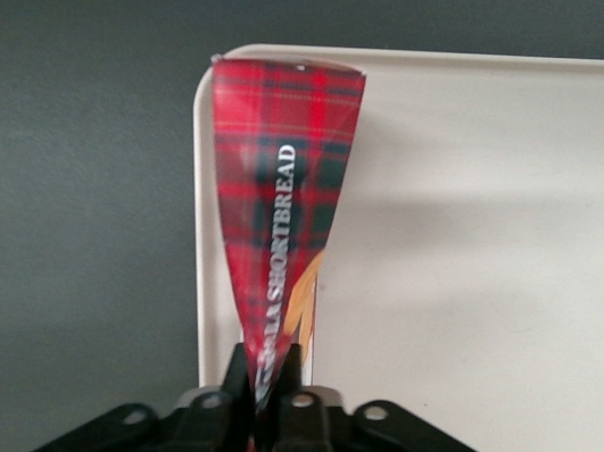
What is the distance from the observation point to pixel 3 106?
21.9cm

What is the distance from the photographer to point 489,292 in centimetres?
26.6

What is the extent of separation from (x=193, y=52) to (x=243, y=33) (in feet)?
0.092

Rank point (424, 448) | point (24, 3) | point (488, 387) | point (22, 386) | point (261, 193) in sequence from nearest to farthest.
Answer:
point (424, 448), point (261, 193), point (24, 3), point (22, 386), point (488, 387)

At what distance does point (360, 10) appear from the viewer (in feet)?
0.772

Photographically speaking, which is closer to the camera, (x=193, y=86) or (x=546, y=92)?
(x=193, y=86)

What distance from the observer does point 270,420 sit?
0.413ft

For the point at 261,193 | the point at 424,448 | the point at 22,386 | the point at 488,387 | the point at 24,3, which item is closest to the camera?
the point at 424,448

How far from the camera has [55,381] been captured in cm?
24.0

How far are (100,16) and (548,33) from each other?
244 mm

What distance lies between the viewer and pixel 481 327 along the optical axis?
0.268m

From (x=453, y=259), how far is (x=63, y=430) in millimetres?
242

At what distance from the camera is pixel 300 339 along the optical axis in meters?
0.181

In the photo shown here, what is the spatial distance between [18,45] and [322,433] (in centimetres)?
23.2

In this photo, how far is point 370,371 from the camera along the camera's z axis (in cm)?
26.2

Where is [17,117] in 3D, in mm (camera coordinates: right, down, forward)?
(-145, -55, 221)

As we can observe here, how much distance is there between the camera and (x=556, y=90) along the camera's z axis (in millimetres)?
255

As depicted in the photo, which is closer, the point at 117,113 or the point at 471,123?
the point at 117,113

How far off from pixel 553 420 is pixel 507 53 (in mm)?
230

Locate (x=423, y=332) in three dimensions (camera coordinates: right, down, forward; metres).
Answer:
(0.072, 0.063, 0.263)

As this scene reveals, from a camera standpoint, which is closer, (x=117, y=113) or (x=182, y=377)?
(x=117, y=113)

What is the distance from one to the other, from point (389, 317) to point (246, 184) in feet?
0.548

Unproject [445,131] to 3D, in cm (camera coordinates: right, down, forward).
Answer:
(8.1, -5.4, 24.9)
